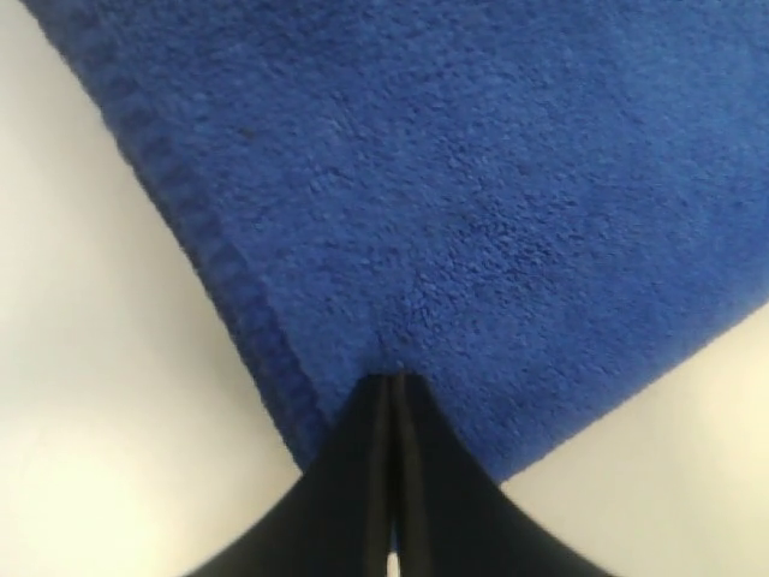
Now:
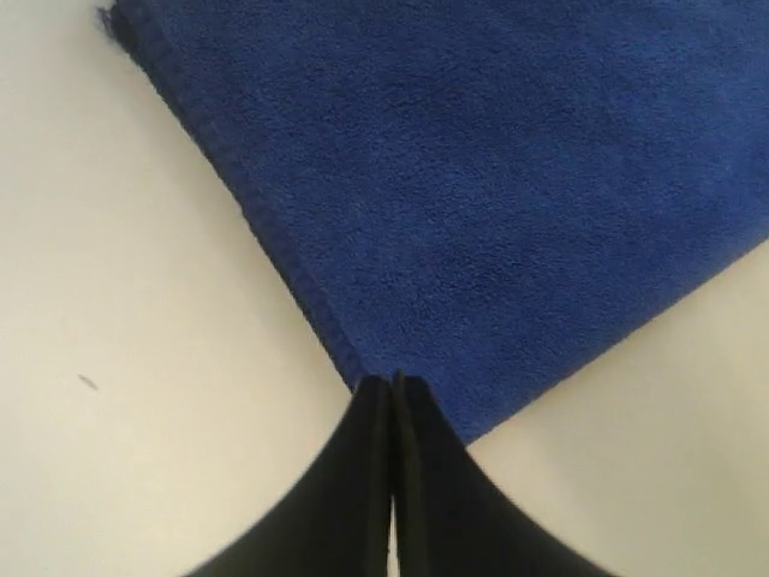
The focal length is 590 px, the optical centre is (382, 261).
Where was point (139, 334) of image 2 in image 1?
out of view
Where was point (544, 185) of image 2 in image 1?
[636, 108]
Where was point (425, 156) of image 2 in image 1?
[457, 41]
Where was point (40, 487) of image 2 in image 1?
out of view
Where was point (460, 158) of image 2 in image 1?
[514, 48]
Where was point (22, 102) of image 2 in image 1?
out of view
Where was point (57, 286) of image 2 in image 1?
out of view
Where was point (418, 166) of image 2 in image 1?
[443, 58]
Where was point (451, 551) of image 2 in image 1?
on the gripper
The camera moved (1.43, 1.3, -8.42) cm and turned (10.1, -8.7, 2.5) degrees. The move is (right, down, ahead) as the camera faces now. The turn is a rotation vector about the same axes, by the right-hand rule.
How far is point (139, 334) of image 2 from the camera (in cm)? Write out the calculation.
In image 1: out of view, so can't triangulate
Depth by eye ≈ 18.8 cm
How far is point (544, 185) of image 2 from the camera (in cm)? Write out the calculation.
In image 1: (636, 108)
Lens distortion: small
Without the rotation = (636, 108) rotated by (-10.1, 8.7, -2.5) degrees = (735, 194)
Shift in x = 735 - 544 = 191 px
Pixels from centre = 735 - 382 = 353 px
Depth = (focal length × move right - pixels from centre × move ahead) / shift = (590 × 1.43 - 353 × (-8.42)) / 191 = (843.7 - (-2972.26)) / 191 = 3815.96 / 191 = 20.0 cm
